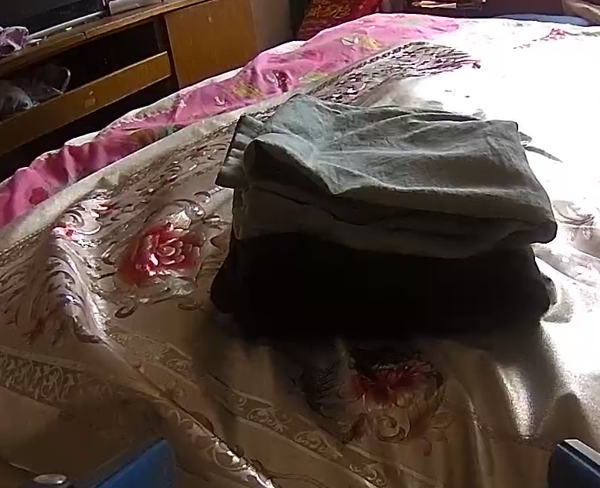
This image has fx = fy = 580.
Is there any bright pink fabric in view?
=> Yes, there is bright pink fabric along the far side of the bed.
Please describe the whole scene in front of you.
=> I see a bed with a glossy cream cover decorated with flowers, and a neat pile of folded cloth resting on it. Strong light falls on the right side, leaving the front of the pile in shadow. Wooden furniture stands in the background on the left, and blue gripper parts show at the bottom corners.
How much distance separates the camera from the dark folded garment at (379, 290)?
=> 342mm
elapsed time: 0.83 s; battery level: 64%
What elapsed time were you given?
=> 0.83 s
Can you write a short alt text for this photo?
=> A stack of folded fabric sits on a shiny, flower-patterned bedspread.
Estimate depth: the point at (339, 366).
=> 339mm
